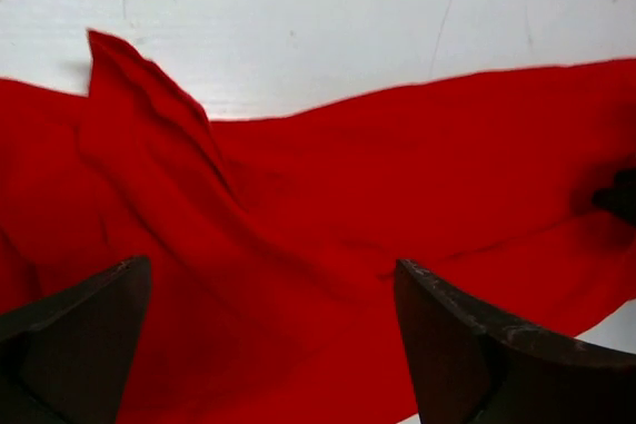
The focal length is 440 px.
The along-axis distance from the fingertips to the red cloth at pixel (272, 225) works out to 8.0 centimetres.
